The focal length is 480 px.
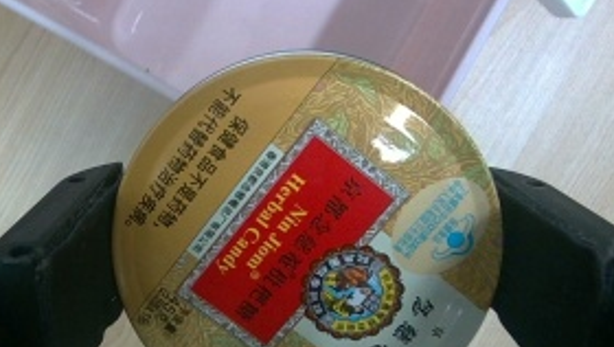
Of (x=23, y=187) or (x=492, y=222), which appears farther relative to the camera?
(x=23, y=187)

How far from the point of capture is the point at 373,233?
8.3cm

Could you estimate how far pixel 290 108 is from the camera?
7.9 centimetres

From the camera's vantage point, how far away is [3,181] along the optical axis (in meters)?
0.249

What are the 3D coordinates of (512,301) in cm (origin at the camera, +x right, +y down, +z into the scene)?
(3.6, 2.3, 8.9)

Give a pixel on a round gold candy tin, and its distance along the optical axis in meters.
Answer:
(308, 238), 0.082 meters

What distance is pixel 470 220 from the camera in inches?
3.37

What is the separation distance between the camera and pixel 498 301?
0.093 metres

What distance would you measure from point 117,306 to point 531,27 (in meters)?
0.252

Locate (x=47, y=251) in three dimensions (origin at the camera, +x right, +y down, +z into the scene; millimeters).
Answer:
(-37, 11, 63)

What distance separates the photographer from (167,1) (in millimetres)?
246

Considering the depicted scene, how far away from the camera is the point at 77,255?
0.070m

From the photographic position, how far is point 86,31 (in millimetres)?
209

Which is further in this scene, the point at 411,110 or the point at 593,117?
the point at 593,117

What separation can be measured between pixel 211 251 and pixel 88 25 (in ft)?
0.588

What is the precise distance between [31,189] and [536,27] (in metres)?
0.284

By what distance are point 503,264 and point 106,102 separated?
223 millimetres
